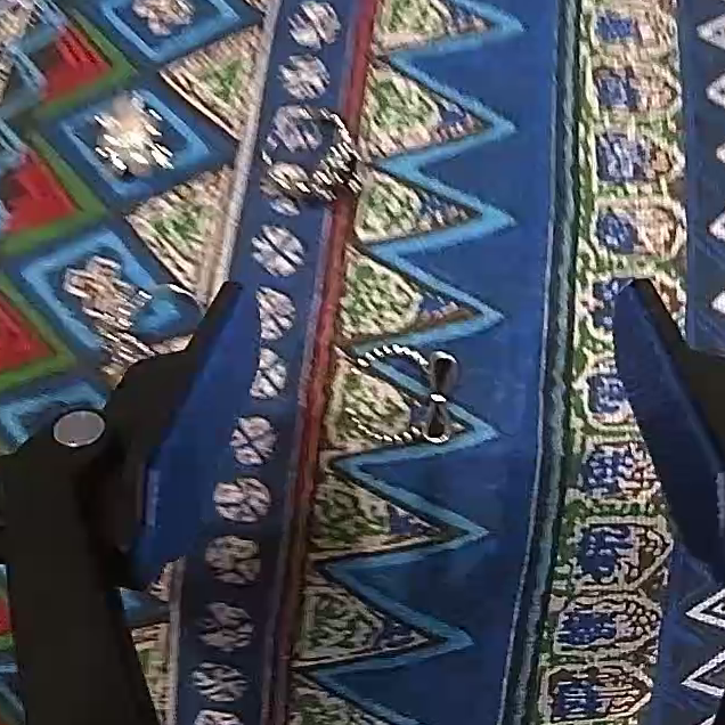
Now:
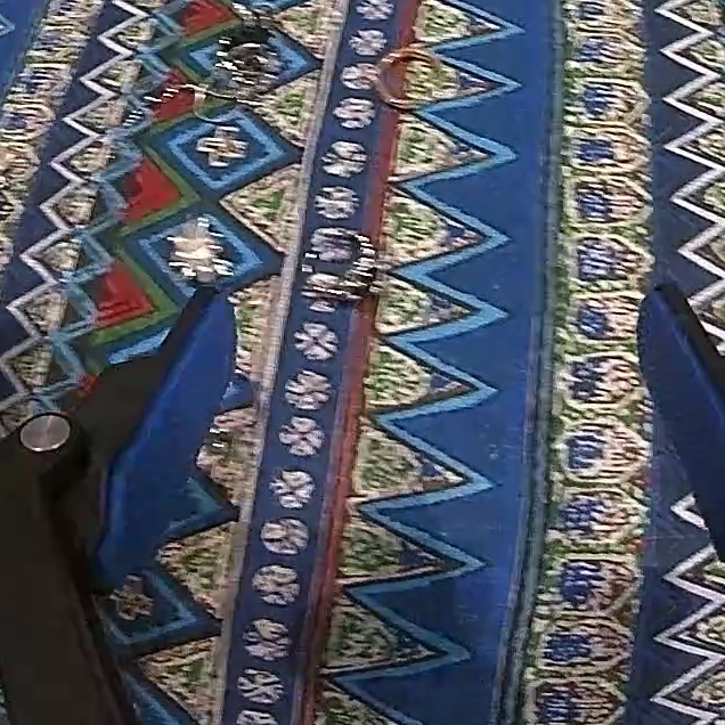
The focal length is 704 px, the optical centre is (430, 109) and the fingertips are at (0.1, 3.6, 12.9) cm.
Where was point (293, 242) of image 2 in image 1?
[249, 125]
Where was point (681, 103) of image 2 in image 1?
out of view
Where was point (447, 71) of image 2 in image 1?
out of view
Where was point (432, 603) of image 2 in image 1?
[426, 580]
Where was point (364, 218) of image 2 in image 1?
[340, 97]
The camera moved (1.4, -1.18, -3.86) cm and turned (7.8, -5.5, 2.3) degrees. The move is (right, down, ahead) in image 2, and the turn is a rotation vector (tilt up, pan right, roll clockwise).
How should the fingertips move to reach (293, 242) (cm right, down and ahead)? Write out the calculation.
In image 1: (249, 125)
Lens distortion: small
Without the rotation = (249, 125) rotated by (-7.8, 5.5, -2.3) degrees = (320, 226)
Disparity in x = 320 - 293 = 27 px
Pixels from centre = 320 - 430 = -110 px
Depth = (focal length * move right - pixels from centre * move ahead) / disparity = (704 * 1.4 - (-110) * (-3.86)) / 27 = (985.6 - 424.6) / 27 = 561 / 27 = 20.8 cm
Right of the camera ~ -4.2 cm
Down from the camera ~ 4.0 cm
From the fingertips = (right, down, depth) - fingertips = (-4.2, 4.0, 20.8) - (0.1, 3.6, 12.9) = (-4.3, 0.4, 7.9) cm
Between the fingers? no
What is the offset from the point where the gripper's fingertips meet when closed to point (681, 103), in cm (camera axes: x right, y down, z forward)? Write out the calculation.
In image 1: out of view, so can't triangulate
Depth ~ 21.6 cm
Right of the camera ~ 8.0 cm
Down from the camera ~ -0.2 cm
From the fingertips = (right, down, depth) - fingertips = (8.0, -0.2, 21.6) - (0.1, 3.6, 12.9) = (7.9, -3.8, 8.7) cm
Between the fingers? no
